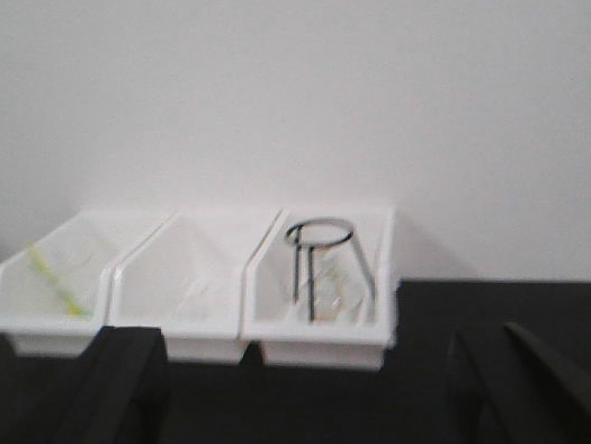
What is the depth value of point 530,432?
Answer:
0.081 m.
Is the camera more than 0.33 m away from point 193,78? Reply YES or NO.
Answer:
YES.
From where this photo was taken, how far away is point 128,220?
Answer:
0.839 m.
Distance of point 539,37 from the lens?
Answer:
0.645 m.
